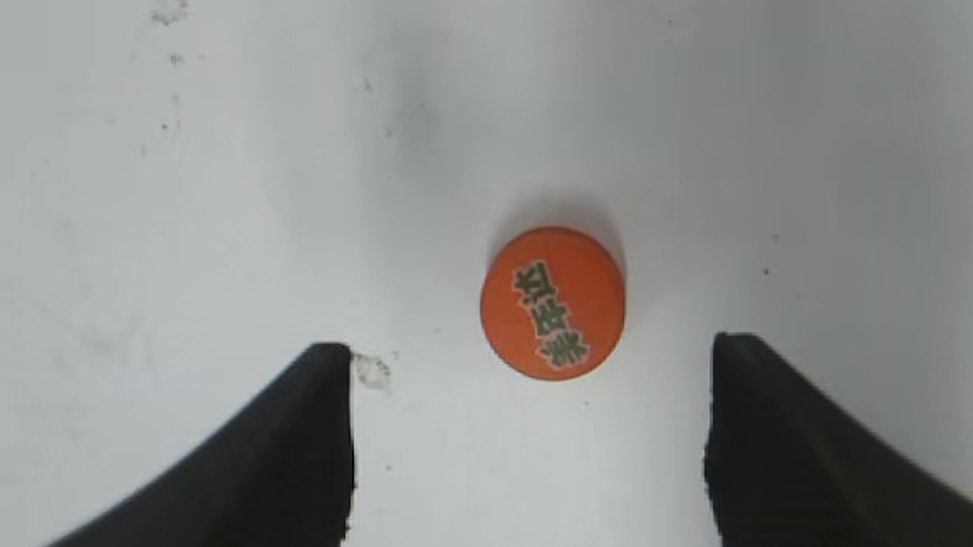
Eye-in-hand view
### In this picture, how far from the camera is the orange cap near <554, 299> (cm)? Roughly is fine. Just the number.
15

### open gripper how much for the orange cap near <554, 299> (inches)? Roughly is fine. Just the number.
1

